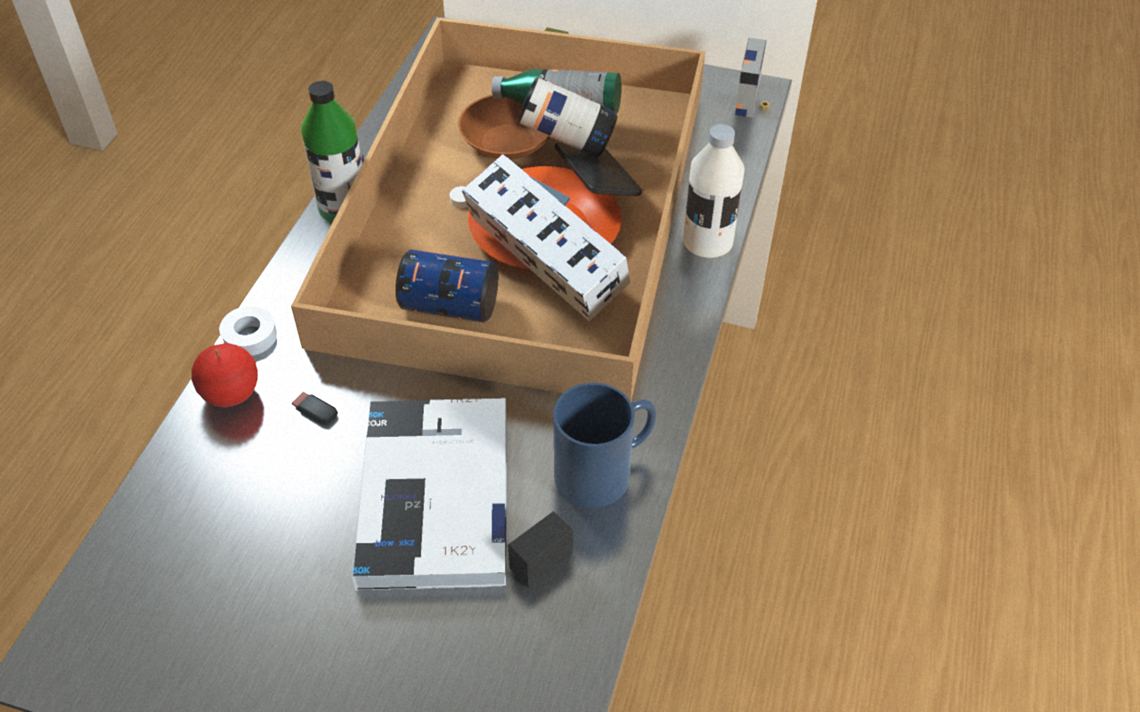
Q1. Figure out whether the can at pixel (567,117) or the mug at pixel (596,424) is nearer the camera.
A: the can B: the mug
A1. B

Q2. Figure out whether the spot at (476,477) or the spot at (909,437) is nearer the camera.
A: the spot at (476,477) B: the spot at (909,437)
A2. A

Q3. What is the distance between the camera and the box at pixel (547,237)?
A: 244 cm B: 138 cm
A3. B

